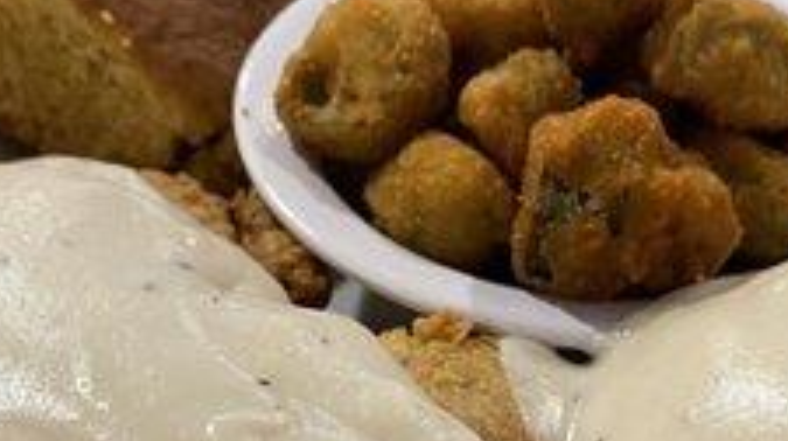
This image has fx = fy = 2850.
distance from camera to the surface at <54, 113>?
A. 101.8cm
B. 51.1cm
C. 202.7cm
B. 51.1cm
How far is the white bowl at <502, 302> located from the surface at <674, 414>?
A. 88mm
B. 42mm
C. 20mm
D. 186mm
B. 42mm
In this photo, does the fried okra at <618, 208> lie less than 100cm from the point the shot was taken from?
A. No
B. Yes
B. Yes
